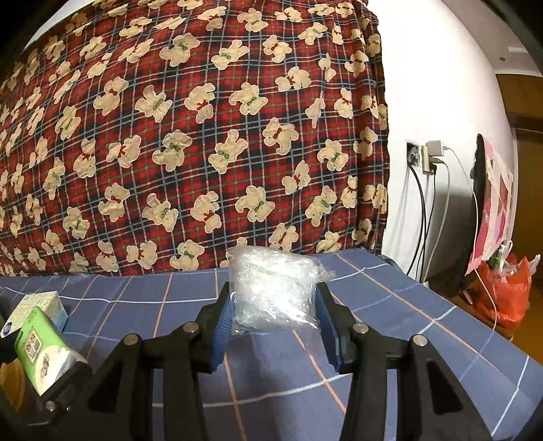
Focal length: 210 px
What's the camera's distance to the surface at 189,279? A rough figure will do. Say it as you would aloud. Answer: thirty-six centimetres
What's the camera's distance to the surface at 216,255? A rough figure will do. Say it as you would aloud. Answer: forty-one centimetres
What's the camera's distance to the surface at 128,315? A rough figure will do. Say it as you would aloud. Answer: twenty-four centimetres
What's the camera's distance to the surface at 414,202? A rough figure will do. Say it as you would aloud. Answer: fifty-four centimetres
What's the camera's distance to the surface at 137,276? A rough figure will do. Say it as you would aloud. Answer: thirty-five centimetres
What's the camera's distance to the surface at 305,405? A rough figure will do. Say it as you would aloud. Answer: fourteen centimetres
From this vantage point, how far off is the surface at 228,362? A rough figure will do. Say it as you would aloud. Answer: nineteen centimetres
